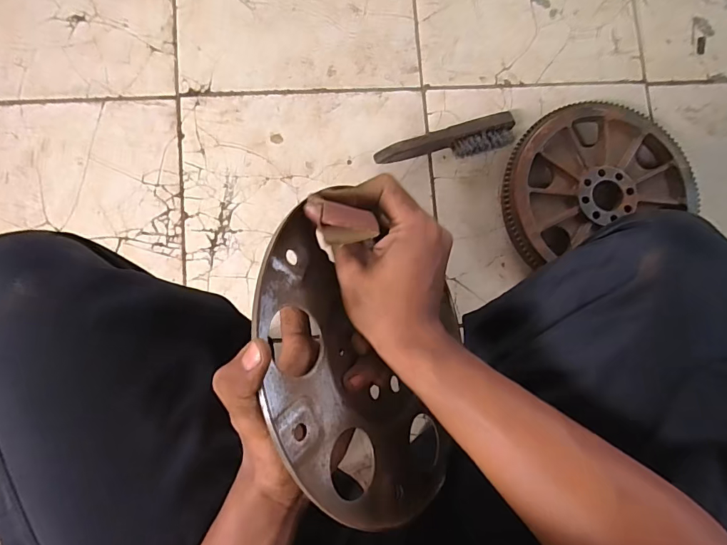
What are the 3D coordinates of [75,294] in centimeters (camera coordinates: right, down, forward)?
(-16.5, 1.3, 25.5)

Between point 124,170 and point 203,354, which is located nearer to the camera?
point 203,354

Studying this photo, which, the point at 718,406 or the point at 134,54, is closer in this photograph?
the point at 718,406

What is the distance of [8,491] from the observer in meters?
0.255

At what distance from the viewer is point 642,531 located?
244 mm

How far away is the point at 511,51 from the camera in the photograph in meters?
0.753

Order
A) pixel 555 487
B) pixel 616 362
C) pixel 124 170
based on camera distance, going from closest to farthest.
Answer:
pixel 555 487 → pixel 616 362 → pixel 124 170

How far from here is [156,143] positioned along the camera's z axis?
70.8 centimetres

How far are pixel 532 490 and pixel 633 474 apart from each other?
61 millimetres

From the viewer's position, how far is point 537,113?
0.743 m

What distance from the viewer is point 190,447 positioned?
0.288 meters

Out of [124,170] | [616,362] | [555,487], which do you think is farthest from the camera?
[124,170]

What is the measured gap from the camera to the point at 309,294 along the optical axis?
0.316m

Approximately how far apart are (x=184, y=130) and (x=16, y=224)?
0.293m

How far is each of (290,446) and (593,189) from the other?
641 millimetres

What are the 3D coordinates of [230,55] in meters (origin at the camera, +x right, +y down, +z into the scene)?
(-0.218, -0.356, 0.723)

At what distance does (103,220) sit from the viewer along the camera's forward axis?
2.272ft

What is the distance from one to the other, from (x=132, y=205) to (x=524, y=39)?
2.350 feet

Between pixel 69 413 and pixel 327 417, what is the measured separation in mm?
153

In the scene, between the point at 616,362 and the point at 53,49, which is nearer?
the point at 616,362

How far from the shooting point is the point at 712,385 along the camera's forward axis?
0.906ft

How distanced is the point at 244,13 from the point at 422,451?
722 mm

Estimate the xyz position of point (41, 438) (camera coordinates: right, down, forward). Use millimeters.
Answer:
(-185, 95, 255)
